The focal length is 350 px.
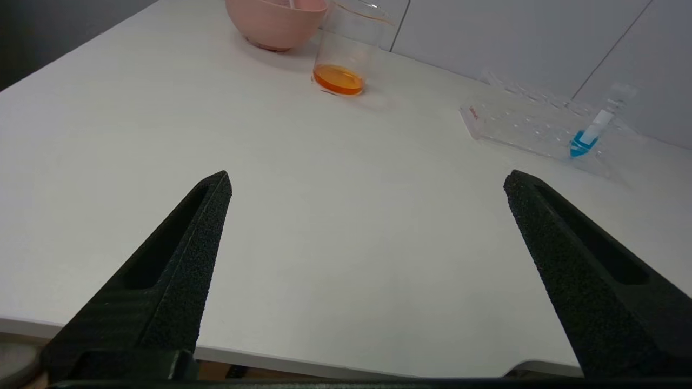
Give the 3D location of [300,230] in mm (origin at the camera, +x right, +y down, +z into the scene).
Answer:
(-34, 31, 283)

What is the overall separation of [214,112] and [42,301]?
222 mm

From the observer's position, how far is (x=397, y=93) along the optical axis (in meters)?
0.512

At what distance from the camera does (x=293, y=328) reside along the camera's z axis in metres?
0.225

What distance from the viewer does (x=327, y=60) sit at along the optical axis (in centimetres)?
46.6

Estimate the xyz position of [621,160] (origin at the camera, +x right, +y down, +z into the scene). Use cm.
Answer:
(46.7, -5.2, 57.7)

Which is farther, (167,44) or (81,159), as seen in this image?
(167,44)

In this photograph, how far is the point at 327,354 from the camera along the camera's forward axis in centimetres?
21.9

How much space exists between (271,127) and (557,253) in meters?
0.318

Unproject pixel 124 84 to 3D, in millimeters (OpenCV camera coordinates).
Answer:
(-221, -109, 349)

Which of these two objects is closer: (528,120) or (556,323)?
(556,323)

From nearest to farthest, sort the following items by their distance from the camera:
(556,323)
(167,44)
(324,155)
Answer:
1. (556,323)
2. (324,155)
3. (167,44)

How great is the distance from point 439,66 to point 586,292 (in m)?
0.673

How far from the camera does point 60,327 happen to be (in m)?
0.190

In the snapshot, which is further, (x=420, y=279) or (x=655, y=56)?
(x=655, y=56)

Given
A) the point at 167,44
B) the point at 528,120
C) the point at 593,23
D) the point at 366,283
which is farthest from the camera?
the point at 593,23

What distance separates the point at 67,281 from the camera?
20.6cm

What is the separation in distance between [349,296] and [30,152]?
26.5 centimetres

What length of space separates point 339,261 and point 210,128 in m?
0.184

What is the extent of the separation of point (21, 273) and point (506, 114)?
1.887ft

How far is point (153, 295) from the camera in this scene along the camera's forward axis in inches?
2.80

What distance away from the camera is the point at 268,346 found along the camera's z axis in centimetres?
21.2

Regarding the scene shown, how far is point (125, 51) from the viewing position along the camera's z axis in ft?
1.284
